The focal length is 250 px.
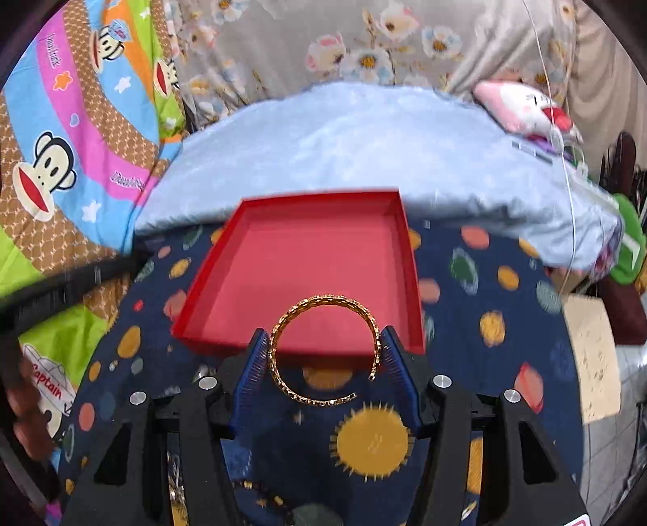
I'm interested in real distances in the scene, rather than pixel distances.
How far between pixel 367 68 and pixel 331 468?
1175 millimetres

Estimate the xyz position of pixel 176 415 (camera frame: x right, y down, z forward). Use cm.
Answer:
(-4.8, 4.6, 6.1)

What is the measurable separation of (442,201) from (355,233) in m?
0.146

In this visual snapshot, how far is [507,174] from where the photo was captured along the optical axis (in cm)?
37.5

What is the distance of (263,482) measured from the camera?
156 mm

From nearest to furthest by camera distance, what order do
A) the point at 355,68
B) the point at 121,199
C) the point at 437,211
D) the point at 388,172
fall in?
the point at 437,211 → the point at 388,172 → the point at 121,199 → the point at 355,68

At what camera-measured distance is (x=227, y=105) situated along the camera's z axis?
3.028 ft

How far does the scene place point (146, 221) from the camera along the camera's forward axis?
0.418m

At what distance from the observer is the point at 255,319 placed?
0.901 feet

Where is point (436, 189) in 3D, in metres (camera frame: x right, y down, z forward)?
(0.172, -0.128, 0.348)

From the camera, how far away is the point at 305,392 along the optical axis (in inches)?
8.37

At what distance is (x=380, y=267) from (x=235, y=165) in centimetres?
40.6

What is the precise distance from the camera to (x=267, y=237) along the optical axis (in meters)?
0.371

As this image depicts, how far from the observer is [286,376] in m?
0.225

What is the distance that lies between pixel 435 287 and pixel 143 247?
606 mm

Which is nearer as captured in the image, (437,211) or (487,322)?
(487,322)

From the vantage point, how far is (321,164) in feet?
1.436

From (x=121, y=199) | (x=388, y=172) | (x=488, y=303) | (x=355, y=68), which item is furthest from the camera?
(x=355, y=68)

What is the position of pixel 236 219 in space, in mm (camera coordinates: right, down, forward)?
(-131, -79, 351)

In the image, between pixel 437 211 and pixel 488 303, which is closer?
pixel 488 303

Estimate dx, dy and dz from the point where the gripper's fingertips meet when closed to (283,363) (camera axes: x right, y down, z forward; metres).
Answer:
(-0.039, 0.047, 0.088)

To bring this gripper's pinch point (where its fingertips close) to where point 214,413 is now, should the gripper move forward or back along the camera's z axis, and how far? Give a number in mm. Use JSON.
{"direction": "back", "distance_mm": 65}

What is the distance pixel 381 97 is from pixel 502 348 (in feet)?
3.028

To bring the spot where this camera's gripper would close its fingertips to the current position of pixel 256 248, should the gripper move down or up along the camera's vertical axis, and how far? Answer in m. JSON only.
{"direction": "up", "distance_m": 0.071}

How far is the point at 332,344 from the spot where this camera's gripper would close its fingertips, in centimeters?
12.1

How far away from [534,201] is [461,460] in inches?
18.51

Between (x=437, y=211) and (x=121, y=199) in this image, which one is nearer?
(x=437, y=211)
